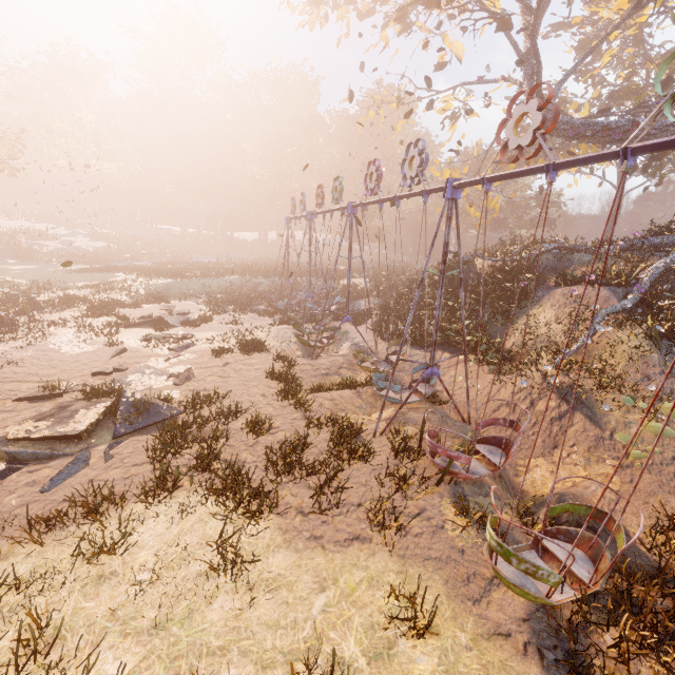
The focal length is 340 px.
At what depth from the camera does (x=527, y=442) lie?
972 centimetres

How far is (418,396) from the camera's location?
36.6ft

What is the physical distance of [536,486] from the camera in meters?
8.46

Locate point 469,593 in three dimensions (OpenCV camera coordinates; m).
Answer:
(2.04, 3.95, 5.21)

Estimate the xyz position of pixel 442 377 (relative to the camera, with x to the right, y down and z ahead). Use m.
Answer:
(4.26, 1.60, 13.69)

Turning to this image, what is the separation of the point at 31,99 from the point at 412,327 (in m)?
73.1

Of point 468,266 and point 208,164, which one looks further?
point 208,164

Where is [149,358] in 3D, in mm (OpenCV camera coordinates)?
(-7596, 830, 13617)

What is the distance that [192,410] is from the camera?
970cm

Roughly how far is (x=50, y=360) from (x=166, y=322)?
630 centimetres

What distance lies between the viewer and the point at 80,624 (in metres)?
4.37

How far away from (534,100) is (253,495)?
8413 millimetres

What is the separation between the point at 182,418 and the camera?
28.0 feet

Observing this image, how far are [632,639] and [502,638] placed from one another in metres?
1.60

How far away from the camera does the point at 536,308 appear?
1416cm

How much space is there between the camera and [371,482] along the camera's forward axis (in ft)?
23.1

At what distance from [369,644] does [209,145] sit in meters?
74.1

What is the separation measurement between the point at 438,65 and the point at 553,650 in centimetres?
2336

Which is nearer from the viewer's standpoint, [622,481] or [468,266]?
[622,481]

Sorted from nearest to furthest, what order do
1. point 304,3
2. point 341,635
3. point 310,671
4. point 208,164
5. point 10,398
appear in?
point 310,671 < point 341,635 < point 10,398 < point 304,3 < point 208,164

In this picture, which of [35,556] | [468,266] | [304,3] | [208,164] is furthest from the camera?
[208,164]

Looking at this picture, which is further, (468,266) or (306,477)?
(468,266)

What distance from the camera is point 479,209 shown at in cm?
4656
